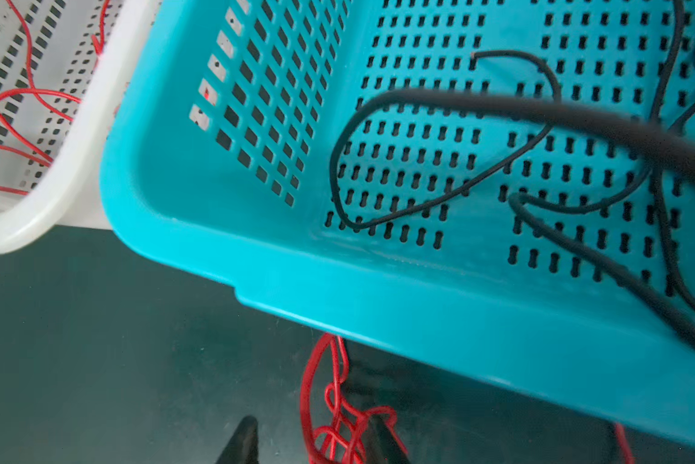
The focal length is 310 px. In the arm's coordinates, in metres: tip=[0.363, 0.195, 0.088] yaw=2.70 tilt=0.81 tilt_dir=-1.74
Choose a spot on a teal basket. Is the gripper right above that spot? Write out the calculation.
Teal basket: pixel (445, 287)
Spot straight below the gripper: (340, 404)
Offset right in the picture ≈ 0.041 m
Offset up in the picture ≈ 0.034 m
Picture right, in the arm's axes = (cos(yaw), sin(yaw)) = (cos(2.70), sin(2.70)) = (-0.904, 0.427)
Picture up, in the arm's axes = (-sin(yaw), cos(yaw)) = (-0.427, -0.904)
Move = offset right × picture right + offset up × picture up = 0.041 × (-0.904, 0.427) + 0.034 × (-0.427, -0.904) = (-0.052, -0.013) m
New position = tip + move = (0.363, 0.195) + (-0.052, -0.013) = (0.311, 0.182) m
Distance to move = √((-0.052)² + (-0.013)²) = 0.054 m
Lined up (within 0.02 m)? 0.054 ≥ 0.02, so no
